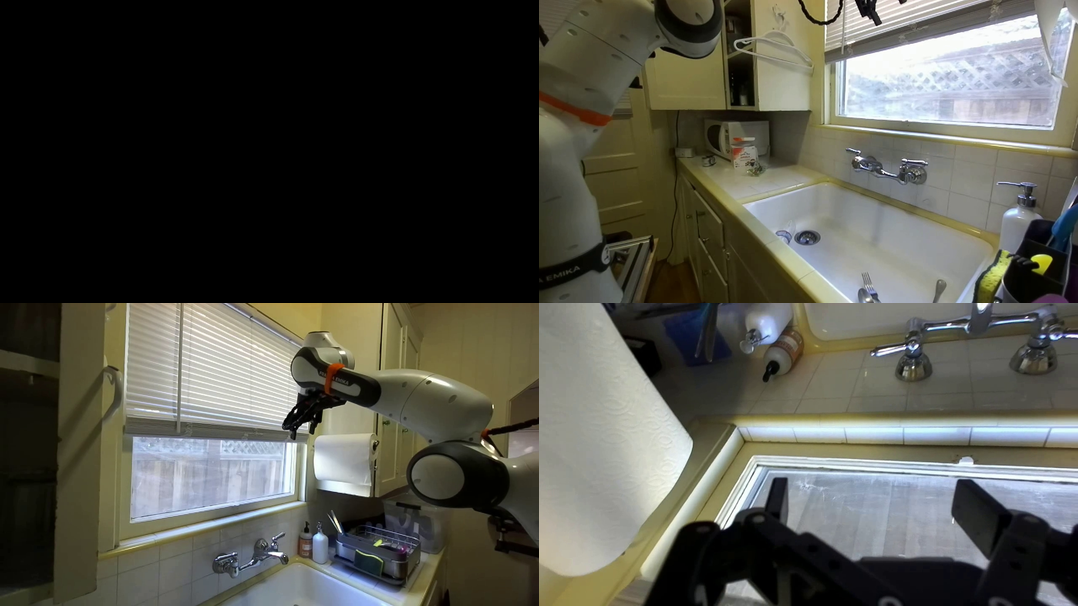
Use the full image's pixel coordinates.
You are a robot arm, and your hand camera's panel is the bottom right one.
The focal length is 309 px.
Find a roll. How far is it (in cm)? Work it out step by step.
Pixel: (602, 442)
Edge pixels: (615, 328), (615, 559)
Size in the image = 559 - 328 = 231 px
Actual size ≈ 27.4 cm
Depth = focal length · actual size / size in the image = 309 · 27.4 / 231 = 36.7 cm
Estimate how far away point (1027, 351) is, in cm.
54.1
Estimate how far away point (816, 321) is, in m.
0.760
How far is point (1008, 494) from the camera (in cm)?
52.1
